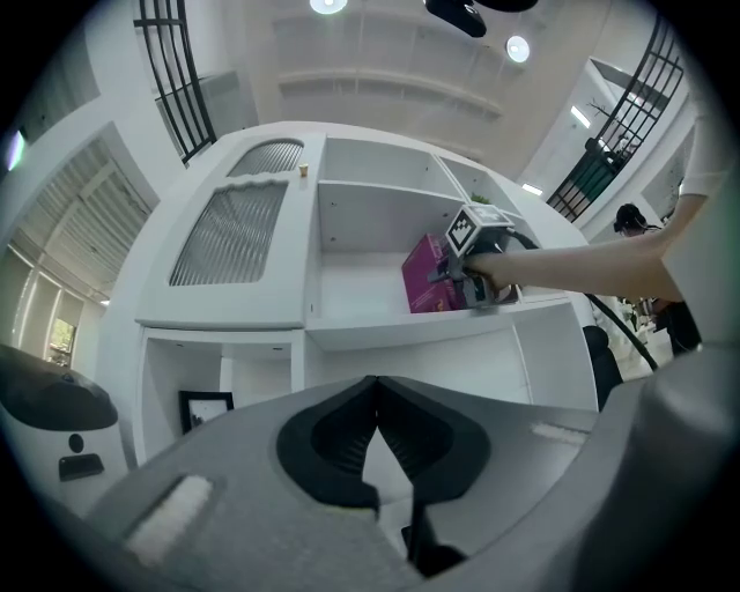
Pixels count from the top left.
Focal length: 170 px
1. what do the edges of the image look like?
dark and rounded, with fisheye distortion
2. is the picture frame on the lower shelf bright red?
no, the frame on the lower shelf is black.
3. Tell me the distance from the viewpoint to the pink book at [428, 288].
16.9 in.
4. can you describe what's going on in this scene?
a wide fisheye view looks over a gripper with black fingers toward a white shelving cabinet in a bright room. an arm reaches in from the right, holding a device with a black and white marker next to a magenta item on a shelf. there are ribbed panels on the cabinet's left side and lights on the ceiling.
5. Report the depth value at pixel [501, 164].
130.6 in.
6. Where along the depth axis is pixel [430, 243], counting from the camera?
16.6 in.
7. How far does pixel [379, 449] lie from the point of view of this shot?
13.7 in.
